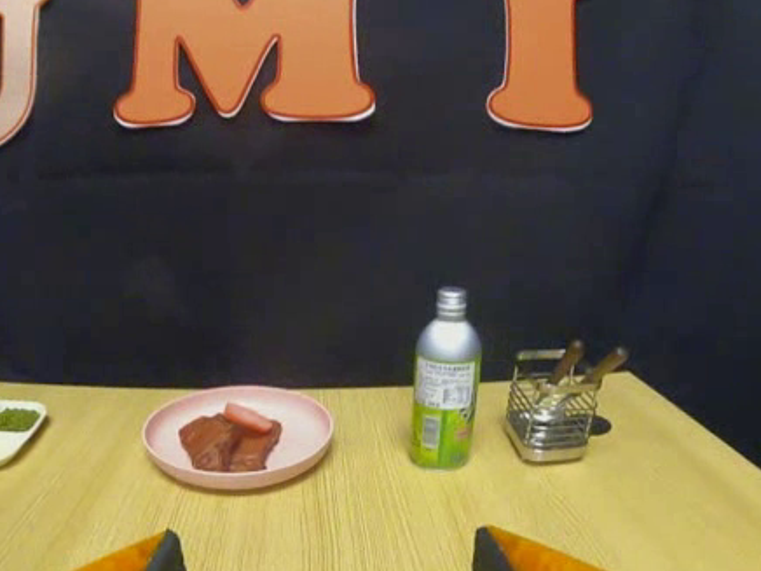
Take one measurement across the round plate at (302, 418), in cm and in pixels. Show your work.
True size ≈ 20.1 cm
Edge pixels: (143, 438), (330, 438)
Size in the image = 330 - 143 = 187 px
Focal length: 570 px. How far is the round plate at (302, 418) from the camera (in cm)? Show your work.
Distance from the camera = focal length · true size / size in the image = 570 · 20.1 / 187 = 61.3 cm
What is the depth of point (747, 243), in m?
0.672
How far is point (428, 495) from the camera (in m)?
0.491
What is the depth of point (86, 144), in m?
0.761
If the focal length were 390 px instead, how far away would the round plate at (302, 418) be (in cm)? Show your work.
Distance from the camera = focal length · true size / size in the image = 390 · 20.1 / 187 = 41.9 cm
